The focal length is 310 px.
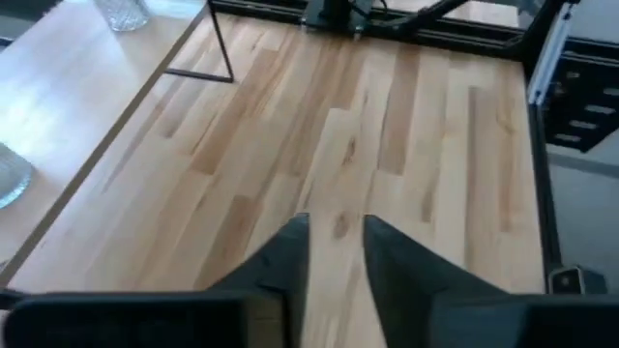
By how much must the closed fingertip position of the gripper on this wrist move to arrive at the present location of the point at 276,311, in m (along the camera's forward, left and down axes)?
(-0.055, 0.016, 0.004)

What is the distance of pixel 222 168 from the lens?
0.46m

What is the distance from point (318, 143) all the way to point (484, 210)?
0.25 meters

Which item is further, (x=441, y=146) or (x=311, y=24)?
(x=311, y=24)

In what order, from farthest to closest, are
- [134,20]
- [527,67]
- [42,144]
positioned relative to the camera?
[527,67], [134,20], [42,144]

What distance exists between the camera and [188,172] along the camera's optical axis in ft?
1.49

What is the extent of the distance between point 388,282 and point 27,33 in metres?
0.53

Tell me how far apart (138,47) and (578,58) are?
2.374 ft

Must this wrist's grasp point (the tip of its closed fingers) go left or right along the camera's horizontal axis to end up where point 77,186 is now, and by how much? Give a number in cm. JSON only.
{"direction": "left", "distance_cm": 22.6}

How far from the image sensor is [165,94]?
539 mm

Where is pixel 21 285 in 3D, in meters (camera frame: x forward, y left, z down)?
(0.374, 0.350, 0.132)

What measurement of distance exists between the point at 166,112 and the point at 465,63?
1.771ft

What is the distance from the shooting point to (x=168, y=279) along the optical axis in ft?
1.23

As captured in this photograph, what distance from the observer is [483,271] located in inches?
14.86

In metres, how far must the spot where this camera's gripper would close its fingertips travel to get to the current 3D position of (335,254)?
0.29

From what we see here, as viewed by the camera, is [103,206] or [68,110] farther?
[103,206]

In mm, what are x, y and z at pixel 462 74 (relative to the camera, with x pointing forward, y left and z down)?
(561, -273, -183)

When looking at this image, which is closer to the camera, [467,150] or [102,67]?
[102,67]

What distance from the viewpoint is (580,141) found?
0.67 m

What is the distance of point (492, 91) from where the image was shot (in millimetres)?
538

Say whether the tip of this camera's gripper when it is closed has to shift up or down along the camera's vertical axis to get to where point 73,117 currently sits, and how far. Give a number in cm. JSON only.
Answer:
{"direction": "up", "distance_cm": 8.0}

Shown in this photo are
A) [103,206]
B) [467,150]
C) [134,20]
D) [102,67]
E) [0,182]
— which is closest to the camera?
[0,182]

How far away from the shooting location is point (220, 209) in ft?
1.39

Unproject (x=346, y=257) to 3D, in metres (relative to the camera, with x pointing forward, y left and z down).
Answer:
(0.388, -0.044, 0.101)

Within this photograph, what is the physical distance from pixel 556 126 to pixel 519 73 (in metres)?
0.19

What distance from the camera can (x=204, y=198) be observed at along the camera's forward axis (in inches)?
17.05

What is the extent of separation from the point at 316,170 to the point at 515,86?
0.39 meters
